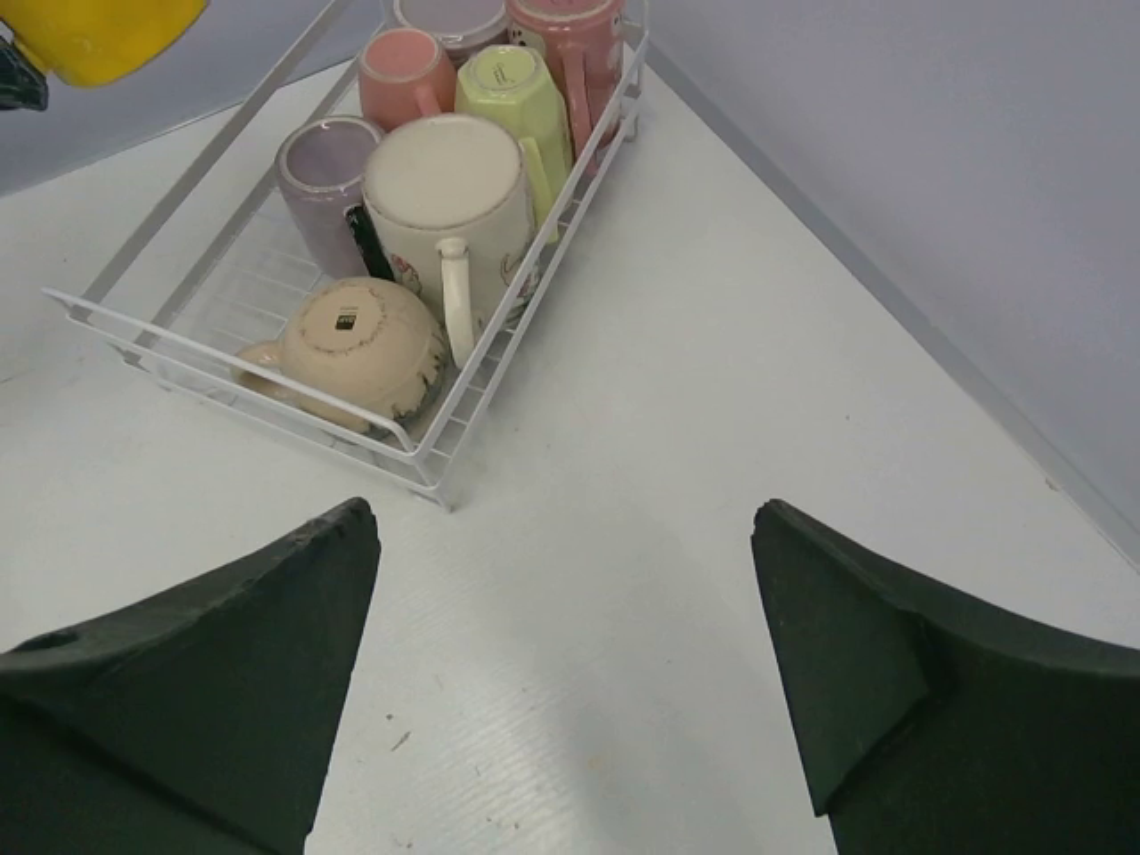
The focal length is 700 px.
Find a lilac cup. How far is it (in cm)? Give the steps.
Position in the image: (317, 164)
Edges: (316, 262), (332, 115)
Apparent size = √((332 - 316)² + (262 - 115)²) = 148 px
Real size ≈ 10.1 cm
Depth = focal length · real size / apparent size = 700 · 10.1 / 148 = 47.8 cm
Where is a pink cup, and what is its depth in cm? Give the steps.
Position in the image: (405, 66)
Edges: (360, 89), (449, 61)
Apparent size = √((449 - 360)² + (89 - 61)²) = 93 px
Real size ≈ 6.5 cm
Depth = focal length · real size / apparent size = 700 · 6.5 / 93 = 48.9 cm
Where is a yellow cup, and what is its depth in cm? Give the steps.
Position in the image: (508, 88)
Edges: (478, 56), (568, 177)
Apparent size = √((568 - 478)² + (177 - 56)²) = 151 px
Real size ≈ 9.9 cm
Depth = focal length · real size / apparent size = 700 · 9.9 / 151 = 45.9 cm
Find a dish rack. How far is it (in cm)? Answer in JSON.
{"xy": [175, 303], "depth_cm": 53.8}
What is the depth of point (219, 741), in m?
0.083
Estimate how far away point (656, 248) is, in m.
0.586
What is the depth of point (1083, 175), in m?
0.398
